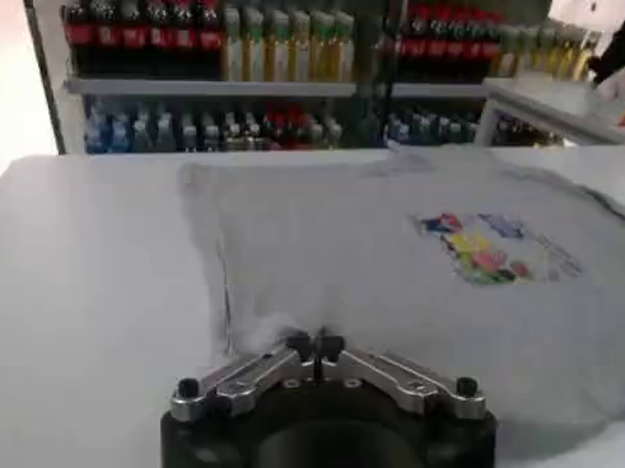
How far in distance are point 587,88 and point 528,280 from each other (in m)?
1.249

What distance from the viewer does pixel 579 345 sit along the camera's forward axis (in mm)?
366

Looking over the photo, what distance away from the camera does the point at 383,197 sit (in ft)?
1.847

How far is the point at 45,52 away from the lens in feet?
3.415

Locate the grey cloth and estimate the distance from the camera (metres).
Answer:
(415, 256), 0.452 metres

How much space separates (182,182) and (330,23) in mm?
990

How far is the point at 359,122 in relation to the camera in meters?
1.439

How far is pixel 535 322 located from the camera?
0.382 meters

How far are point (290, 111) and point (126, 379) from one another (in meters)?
1.292

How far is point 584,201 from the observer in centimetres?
61.4

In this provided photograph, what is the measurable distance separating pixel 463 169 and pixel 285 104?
971 millimetres

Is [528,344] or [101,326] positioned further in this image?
[528,344]

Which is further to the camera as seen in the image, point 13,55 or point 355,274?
point 13,55

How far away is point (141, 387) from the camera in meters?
0.281

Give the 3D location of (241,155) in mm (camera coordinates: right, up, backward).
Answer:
(-110, 120, -641)

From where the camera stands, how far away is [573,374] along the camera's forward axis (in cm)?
33.7

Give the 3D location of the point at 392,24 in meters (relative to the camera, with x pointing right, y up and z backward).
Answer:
(0.228, 0.600, -1.222)

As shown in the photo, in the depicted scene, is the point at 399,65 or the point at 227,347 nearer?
the point at 227,347
